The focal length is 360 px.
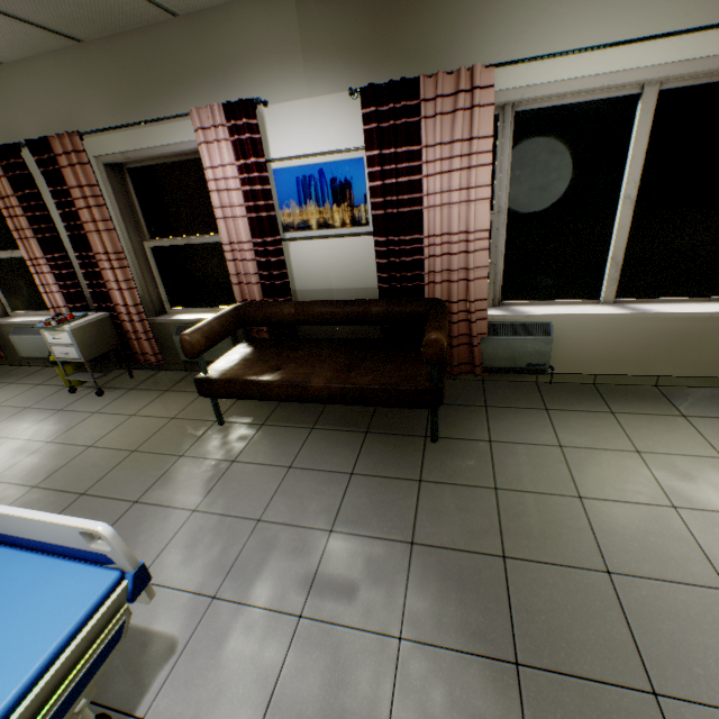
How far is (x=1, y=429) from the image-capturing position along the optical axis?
3.73 metres

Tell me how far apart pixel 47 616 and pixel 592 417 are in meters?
3.54

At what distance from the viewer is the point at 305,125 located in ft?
10.1

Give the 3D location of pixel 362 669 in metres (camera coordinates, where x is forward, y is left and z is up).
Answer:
(1.57, -0.01, -1.35)

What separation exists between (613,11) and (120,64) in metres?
3.91

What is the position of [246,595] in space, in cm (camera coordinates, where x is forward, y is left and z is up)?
(191, 60, -126)

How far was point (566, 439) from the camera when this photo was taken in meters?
2.77

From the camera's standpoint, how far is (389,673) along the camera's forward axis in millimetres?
1549

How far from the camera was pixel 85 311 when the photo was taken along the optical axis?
13.7 ft

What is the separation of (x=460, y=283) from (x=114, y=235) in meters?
3.65

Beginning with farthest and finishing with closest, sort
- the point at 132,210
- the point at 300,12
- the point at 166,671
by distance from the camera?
the point at 132,210
the point at 300,12
the point at 166,671

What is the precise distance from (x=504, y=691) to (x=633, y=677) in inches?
20.6

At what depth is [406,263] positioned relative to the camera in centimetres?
322

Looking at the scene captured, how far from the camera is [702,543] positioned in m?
1.93

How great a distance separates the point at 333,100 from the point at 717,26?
2.51 metres

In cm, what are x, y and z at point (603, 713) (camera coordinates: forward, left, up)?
(137, -93, -135)

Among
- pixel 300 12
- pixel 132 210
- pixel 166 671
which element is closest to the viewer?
pixel 166 671

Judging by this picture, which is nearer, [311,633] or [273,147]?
[311,633]

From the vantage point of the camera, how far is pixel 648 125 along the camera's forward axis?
265 centimetres

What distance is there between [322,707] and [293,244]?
3.34m

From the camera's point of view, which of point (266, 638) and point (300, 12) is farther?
point (300, 12)

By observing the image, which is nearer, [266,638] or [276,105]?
[266,638]

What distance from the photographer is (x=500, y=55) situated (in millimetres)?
2578
